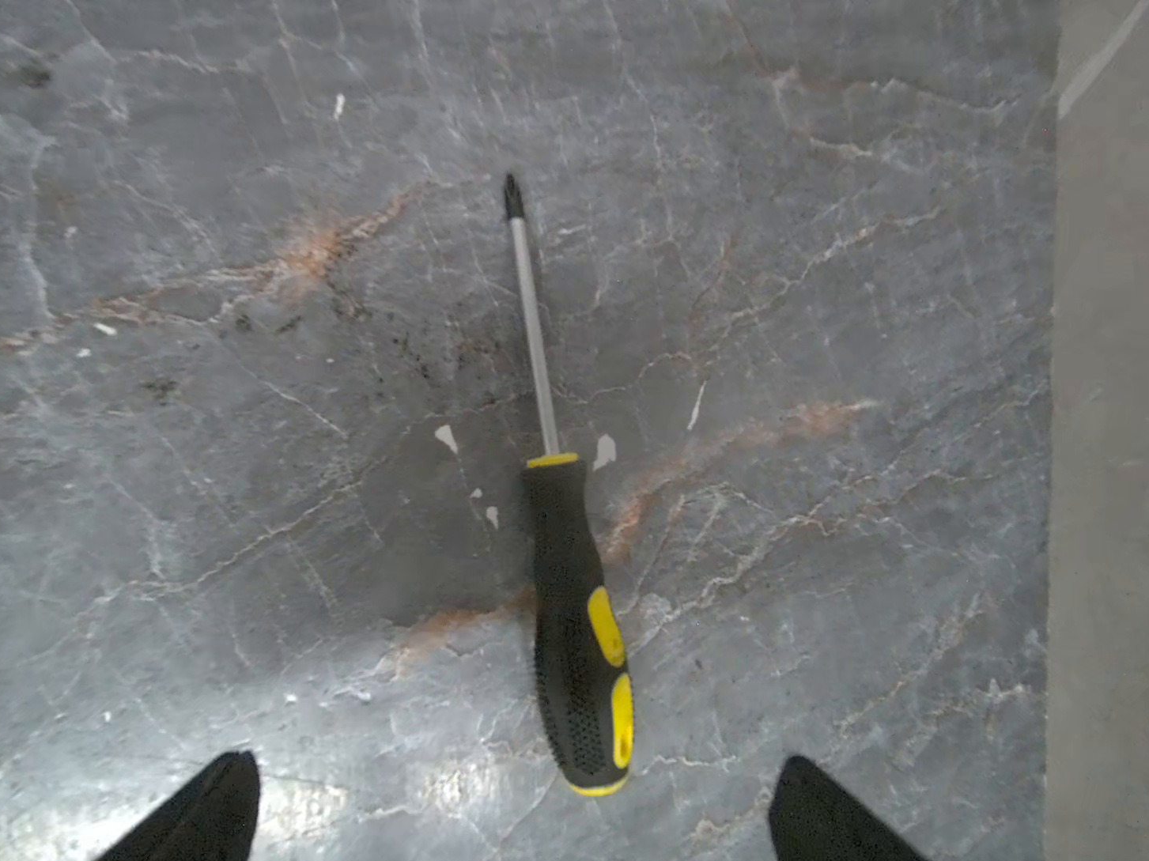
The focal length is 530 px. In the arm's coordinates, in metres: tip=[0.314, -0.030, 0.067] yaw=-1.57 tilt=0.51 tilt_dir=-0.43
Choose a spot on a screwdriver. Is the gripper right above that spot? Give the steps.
Screwdriver: at (577, 643)
Spot straight below the gripper: (465, 661)
Error right in the picture ≈ 0.026 m
Error up in the picture ≈ 0.009 m
Picture right, in the arm's axes = (cos(yaw), sin(yaw)) = (cos(-1.57), sin(-1.57)) = (0.001, -1.000)
Picture up, in the arm's axes = (-sin(yaw), cos(yaw)) = (1.000, 0.001)
Move = error right × picture right + error up × picture up = 0.026 × (0.001, -1.000) + 0.009 × (1.000, 0.001) = (0.009, -0.026) m
Target = tip + move = (0.314, -0.030) + (0.009, -0.026) = (0.323, -0.056) m
Distance to move = √(0.009² + (-0.026)²) = 0.028 m
Lined up (within 0.02 m)? 0.028 ≥ 0.02, so no
